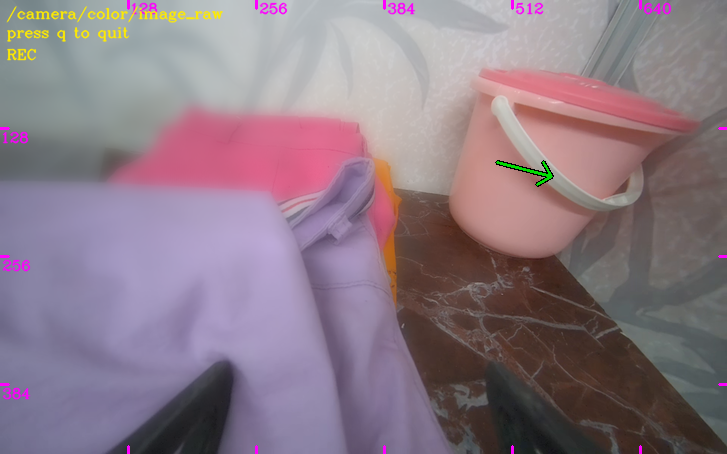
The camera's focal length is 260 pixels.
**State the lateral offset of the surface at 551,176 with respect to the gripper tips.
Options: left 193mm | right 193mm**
right 193mm

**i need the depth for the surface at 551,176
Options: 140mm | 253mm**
253mm

